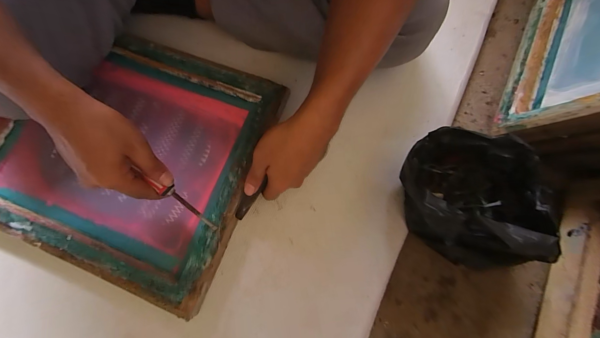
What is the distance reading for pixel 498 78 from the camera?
1.519 ft

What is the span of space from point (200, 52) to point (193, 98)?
99 mm

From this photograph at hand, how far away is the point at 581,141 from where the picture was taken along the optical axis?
0.35m

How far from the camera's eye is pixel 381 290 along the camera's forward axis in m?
0.38

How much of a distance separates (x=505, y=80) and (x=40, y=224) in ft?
2.54

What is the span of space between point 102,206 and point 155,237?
102 millimetres

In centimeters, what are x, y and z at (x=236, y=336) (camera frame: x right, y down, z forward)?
(-8.9, 23.6, 36.9)

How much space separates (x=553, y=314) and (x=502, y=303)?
0.183 ft

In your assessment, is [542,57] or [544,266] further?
[542,57]

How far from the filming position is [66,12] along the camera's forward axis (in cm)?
34.4

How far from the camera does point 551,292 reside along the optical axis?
37.2 centimetres

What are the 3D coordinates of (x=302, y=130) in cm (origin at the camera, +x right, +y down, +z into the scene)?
(0.3, -4.4, 30.5)

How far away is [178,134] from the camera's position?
441 mm

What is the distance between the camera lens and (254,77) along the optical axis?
1.383ft

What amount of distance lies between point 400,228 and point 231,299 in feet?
0.88

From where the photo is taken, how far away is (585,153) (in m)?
0.35

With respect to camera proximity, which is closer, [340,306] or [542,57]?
[340,306]

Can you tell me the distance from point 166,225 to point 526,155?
498 mm

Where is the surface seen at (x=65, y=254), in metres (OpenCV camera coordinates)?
(-0.326, 0.119, 0.364)

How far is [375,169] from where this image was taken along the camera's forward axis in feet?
1.37
